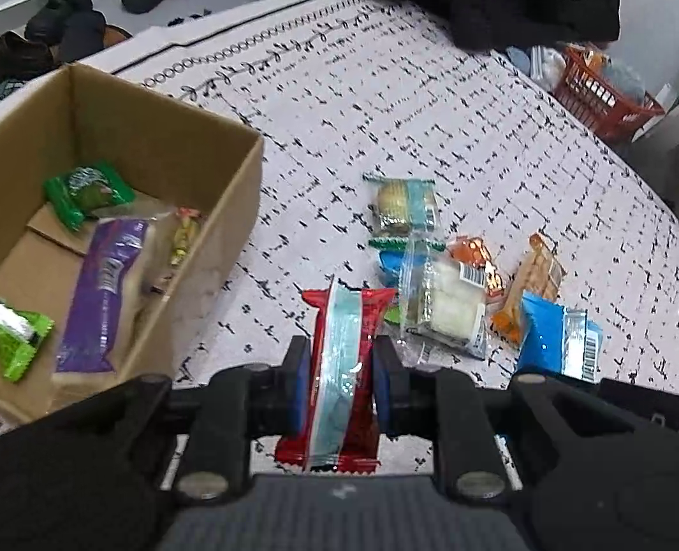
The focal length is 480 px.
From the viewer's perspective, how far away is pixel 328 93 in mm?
440

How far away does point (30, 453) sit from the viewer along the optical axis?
63 millimetres

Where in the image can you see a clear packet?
(164, 242)

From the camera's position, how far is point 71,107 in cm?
27.9

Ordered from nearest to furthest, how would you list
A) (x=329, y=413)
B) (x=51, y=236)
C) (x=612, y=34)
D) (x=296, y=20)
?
1. (x=329, y=413)
2. (x=51, y=236)
3. (x=296, y=20)
4. (x=612, y=34)

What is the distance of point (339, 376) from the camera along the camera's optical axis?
14.2 centimetres

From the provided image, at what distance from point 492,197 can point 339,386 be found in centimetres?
33.9

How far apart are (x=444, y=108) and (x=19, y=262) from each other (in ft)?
1.397

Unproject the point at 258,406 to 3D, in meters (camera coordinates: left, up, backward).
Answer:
(0.018, -0.029, -0.100)

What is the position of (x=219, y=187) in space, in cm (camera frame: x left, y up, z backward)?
(8.0, 5.7, -30.3)

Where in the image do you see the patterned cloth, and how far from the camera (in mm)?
(412, 109), 464 mm

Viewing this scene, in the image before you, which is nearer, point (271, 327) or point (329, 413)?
point (329, 413)

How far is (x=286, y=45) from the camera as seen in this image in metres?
0.464

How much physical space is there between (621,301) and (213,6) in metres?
1.383

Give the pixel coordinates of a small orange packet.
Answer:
(476, 259)

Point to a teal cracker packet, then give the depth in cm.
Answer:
(404, 207), 36.7 cm

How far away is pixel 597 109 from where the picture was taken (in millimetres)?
551

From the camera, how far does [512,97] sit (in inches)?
20.86

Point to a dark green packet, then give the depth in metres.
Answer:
[88, 192], 0.279 metres

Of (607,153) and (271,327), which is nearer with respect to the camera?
(271,327)

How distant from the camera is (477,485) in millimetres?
63

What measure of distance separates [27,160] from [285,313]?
205mm

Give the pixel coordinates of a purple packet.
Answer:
(106, 293)
